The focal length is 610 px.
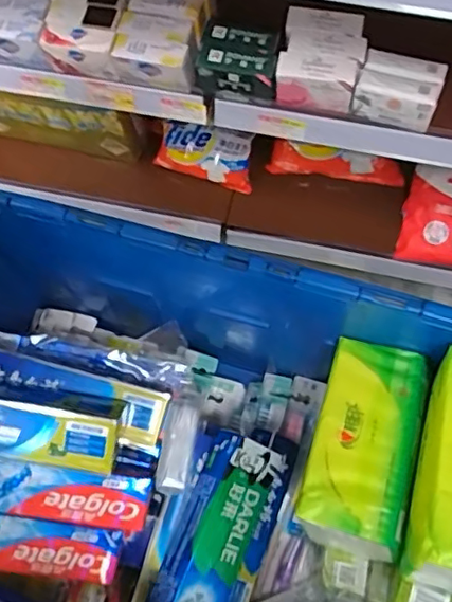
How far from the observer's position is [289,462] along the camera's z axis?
653 millimetres

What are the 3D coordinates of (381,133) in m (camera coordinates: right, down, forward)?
(0.207, -0.223, 0.782)

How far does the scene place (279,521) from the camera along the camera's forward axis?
676 millimetres

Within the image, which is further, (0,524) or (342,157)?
(342,157)

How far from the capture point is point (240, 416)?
2.325 ft

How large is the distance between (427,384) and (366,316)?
3.29 inches

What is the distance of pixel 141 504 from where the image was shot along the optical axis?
0.56 metres

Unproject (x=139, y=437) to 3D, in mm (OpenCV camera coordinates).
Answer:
(-83, 130, 600)

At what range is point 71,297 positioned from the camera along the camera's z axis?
0.72 m

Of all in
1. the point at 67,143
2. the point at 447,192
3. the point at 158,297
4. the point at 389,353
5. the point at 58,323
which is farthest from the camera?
the point at 67,143

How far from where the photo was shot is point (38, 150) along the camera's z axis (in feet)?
3.99

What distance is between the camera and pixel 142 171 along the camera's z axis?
46.87 inches

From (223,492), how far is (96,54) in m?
0.56

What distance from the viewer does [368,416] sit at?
513mm

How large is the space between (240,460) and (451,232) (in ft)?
2.11

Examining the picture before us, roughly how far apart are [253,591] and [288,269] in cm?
36.9

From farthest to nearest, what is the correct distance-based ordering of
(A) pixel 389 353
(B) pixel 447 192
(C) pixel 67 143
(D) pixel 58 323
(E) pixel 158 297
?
1. (C) pixel 67 143
2. (B) pixel 447 192
3. (D) pixel 58 323
4. (E) pixel 158 297
5. (A) pixel 389 353

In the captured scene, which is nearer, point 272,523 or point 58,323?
point 272,523

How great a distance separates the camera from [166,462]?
22.70 inches

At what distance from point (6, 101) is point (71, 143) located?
0.465 ft

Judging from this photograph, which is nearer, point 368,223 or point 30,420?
point 30,420

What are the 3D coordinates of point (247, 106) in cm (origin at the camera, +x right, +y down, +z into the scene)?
(2.9, -26.4, 80.1)

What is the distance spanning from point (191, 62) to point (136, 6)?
0.389ft
